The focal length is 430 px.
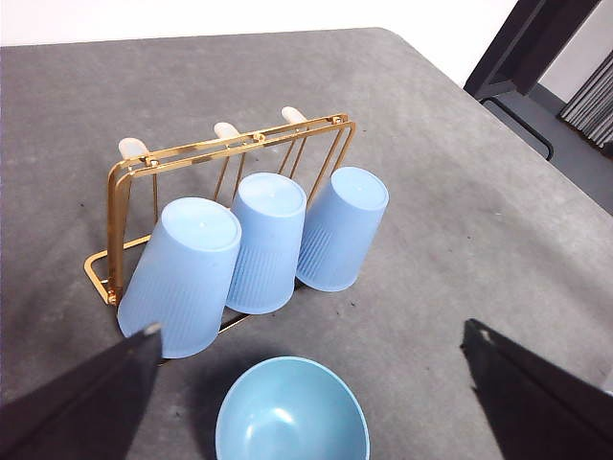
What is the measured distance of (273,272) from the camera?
371 mm

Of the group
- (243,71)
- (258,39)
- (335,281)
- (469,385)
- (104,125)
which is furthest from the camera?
(258,39)

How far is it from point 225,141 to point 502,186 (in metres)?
0.602

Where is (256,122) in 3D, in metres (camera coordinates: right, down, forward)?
(-0.087, -0.163, 0.655)

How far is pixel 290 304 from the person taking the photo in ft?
1.542

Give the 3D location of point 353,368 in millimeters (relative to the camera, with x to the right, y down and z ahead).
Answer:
(41, 141, 446)

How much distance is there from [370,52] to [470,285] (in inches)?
23.54

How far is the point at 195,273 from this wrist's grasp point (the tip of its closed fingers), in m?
0.195

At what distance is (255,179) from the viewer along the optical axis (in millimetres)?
357

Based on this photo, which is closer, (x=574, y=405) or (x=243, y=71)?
(x=574, y=405)

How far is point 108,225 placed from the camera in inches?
12.59

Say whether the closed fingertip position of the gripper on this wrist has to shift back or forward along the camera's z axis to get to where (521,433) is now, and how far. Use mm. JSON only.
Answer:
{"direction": "back", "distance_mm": 30}

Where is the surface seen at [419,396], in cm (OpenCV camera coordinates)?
(10.9, 17.1, 45.1)

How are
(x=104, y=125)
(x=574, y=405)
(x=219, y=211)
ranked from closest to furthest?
(x=574, y=405) → (x=219, y=211) → (x=104, y=125)

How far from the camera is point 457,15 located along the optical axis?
126.2 cm

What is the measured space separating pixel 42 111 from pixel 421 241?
1.675 ft

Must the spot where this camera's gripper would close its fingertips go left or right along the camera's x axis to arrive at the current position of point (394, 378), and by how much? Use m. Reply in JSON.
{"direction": "right", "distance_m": 0.083}

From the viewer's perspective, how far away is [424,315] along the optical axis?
52.4 centimetres

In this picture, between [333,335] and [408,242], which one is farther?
[408,242]

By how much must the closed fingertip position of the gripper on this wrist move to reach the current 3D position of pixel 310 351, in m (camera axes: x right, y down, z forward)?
(-0.004, 0.093, 0.319)

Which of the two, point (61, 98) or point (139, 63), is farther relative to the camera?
point (139, 63)

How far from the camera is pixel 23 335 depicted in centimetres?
36.2

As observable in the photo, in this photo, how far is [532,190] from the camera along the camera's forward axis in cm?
80.5

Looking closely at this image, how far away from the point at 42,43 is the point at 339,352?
1.890 feet

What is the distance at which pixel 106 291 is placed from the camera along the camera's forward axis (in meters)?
0.408

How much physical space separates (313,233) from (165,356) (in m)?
0.166

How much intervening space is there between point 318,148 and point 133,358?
1.923ft
